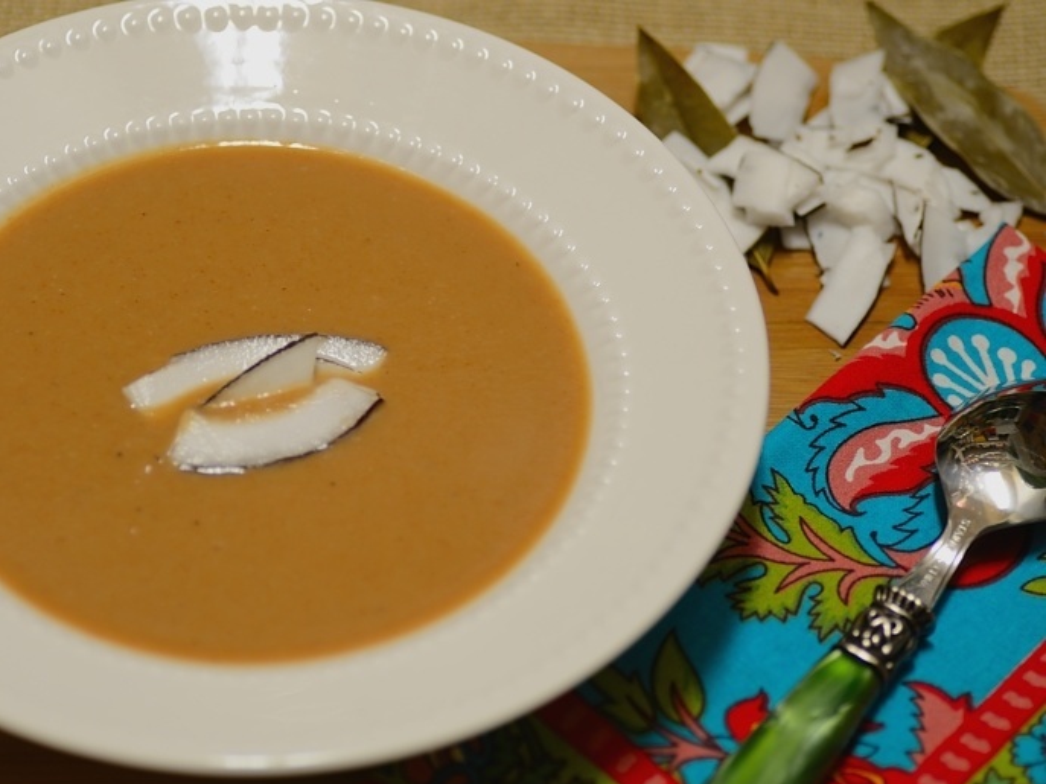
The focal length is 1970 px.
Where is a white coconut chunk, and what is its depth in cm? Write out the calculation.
Location: (239, 361)
Edge pixels: (124, 388), (379, 346)
Size in pixels = √((379 - 124)² + (388 - 346)²) = 258 px
True size ≈ 6.1 cm
Depth = focal length × true size / size in pixels = 1970 × 6.1 / 258 = 46.6 cm
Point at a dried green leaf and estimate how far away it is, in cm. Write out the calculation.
Location: (676, 99)
Edge pixels: (638, 44), (719, 149)
Size in pixels = √((719 - 638)² + (149 - 44)²) = 133 px
True size ≈ 3.8 cm
Depth = focal length × true size / size in pixels = 1970 × 3.8 / 133 = 56.3 cm
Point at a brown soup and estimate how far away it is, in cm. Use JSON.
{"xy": [283, 519], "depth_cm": 43.8}
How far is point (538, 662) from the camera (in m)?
0.41
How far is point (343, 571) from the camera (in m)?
0.43
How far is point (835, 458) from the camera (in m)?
0.49
